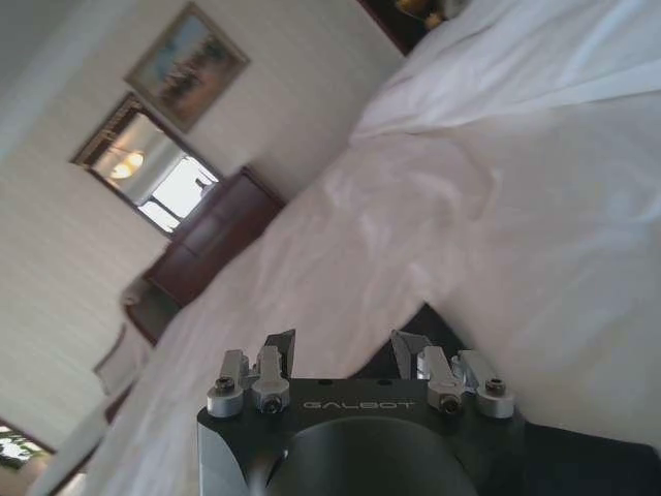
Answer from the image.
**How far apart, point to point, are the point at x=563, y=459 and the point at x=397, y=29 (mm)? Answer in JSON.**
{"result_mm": 3426}

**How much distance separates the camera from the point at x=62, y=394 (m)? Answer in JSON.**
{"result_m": 3.541}

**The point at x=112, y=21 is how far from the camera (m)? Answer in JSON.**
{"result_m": 2.947}

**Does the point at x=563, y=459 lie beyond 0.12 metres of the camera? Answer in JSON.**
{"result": true}

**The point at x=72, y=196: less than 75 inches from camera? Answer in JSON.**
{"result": false}

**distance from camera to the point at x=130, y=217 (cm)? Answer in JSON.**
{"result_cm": 328.9}

